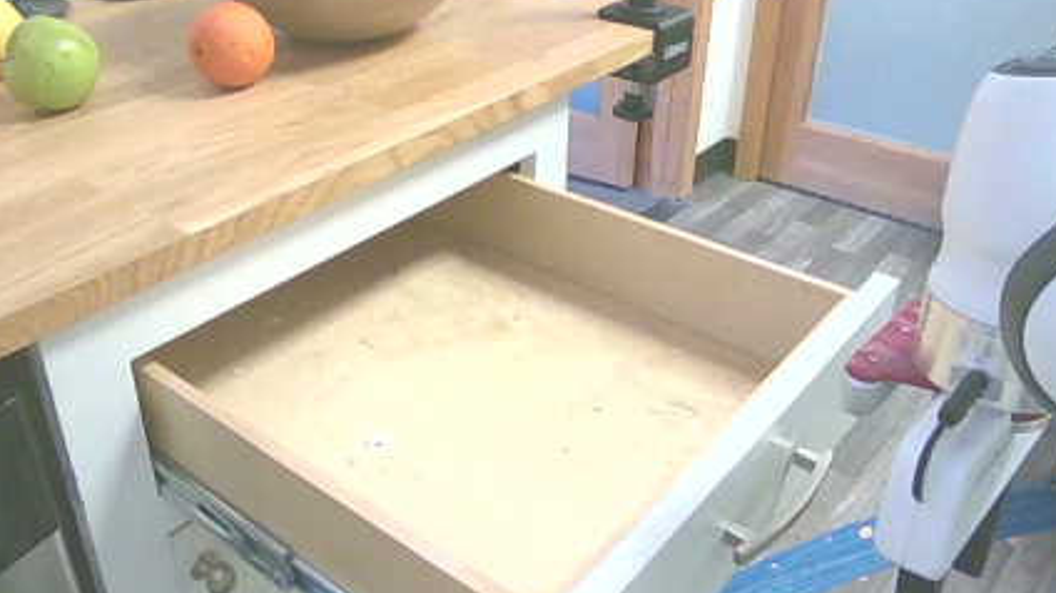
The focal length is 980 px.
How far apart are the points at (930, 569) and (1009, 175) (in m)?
0.196
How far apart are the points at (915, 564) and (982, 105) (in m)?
0.228
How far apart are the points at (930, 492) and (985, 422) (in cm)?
5.0
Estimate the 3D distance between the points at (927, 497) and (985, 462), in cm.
3.3
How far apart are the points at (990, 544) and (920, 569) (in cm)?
15.9
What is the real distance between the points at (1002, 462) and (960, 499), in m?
0.070
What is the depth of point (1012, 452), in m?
0.531
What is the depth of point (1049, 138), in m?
0.441
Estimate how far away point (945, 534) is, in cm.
47.4
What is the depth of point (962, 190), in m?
0.481
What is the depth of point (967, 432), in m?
0.485
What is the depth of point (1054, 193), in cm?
44.6
